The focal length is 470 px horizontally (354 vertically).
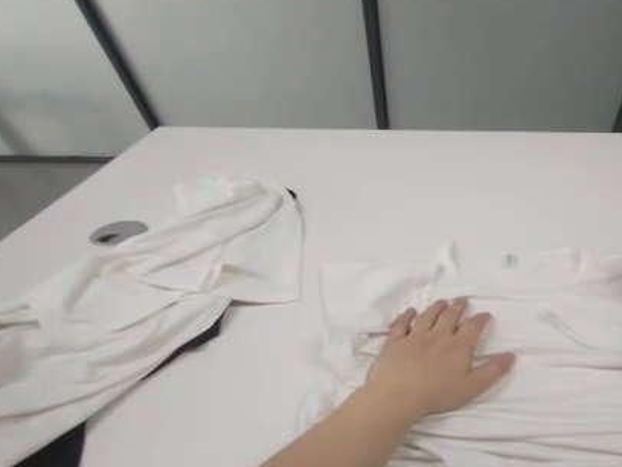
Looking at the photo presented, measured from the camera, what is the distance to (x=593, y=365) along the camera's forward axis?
14.18 inches

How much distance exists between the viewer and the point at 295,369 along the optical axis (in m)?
0.464

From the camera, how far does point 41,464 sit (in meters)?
0.411

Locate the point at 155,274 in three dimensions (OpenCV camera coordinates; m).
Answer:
(-0.154, 0.060, 0.560)

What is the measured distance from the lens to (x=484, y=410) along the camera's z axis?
1.139 ft

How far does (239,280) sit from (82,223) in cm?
31.3

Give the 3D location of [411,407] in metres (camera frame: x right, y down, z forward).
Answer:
(0.075, 0.173, 0.337)

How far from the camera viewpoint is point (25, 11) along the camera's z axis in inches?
85.27

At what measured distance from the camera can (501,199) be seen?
0.637m

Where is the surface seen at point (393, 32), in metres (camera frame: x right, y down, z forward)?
(0.319, -0.963, 1.779)

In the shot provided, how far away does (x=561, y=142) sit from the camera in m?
0.775

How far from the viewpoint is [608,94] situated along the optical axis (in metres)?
1.680

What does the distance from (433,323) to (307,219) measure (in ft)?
0.956

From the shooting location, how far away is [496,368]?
0.373 metres
